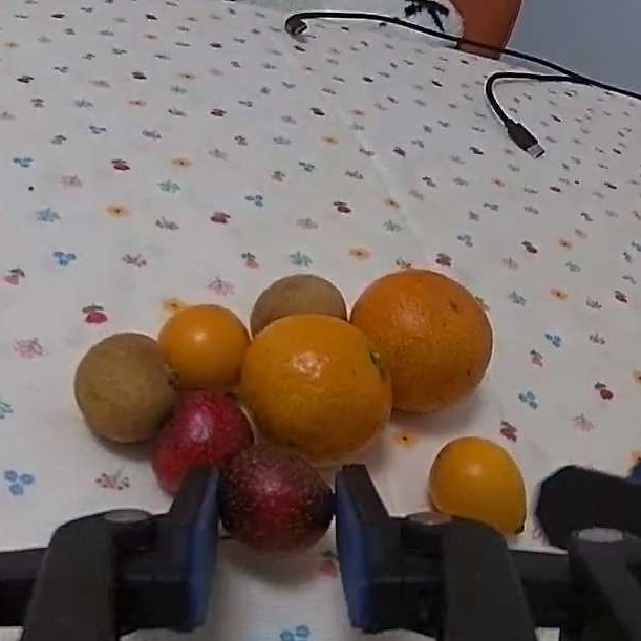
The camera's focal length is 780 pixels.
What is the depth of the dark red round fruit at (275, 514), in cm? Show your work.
Real size ≈ 2.1 cm
Opposite edges: (275, 446), (275, 552)
Apparent size = 552 − 446 = 106 px
Distance from the camera = focal length × real size ÷ apparent size = 780 × 2.1 ÷ 106 = 15.5 cm
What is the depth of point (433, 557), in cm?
10.5
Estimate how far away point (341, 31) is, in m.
0.487
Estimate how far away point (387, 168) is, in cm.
34.6
